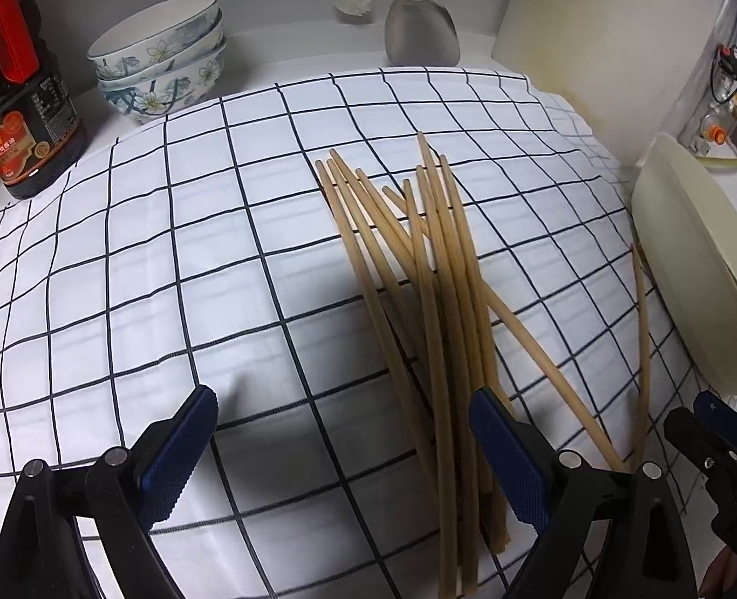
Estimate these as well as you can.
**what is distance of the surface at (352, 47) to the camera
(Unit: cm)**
~31.5 cm

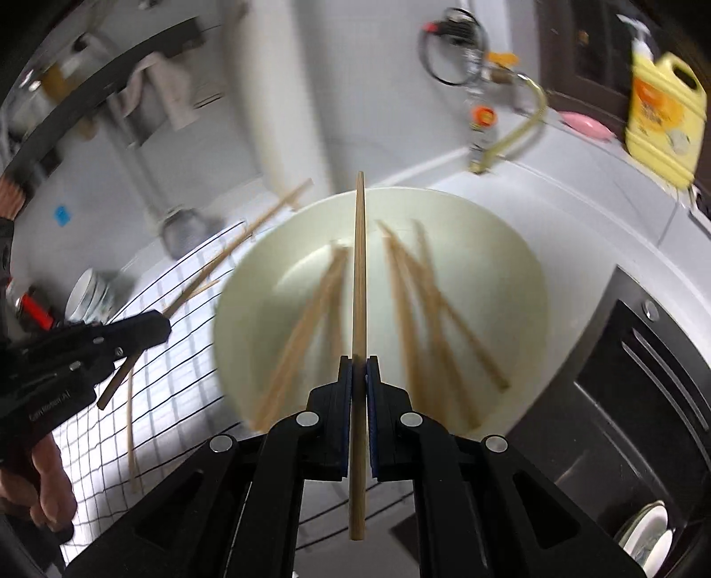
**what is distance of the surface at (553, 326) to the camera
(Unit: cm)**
~24.2 cm

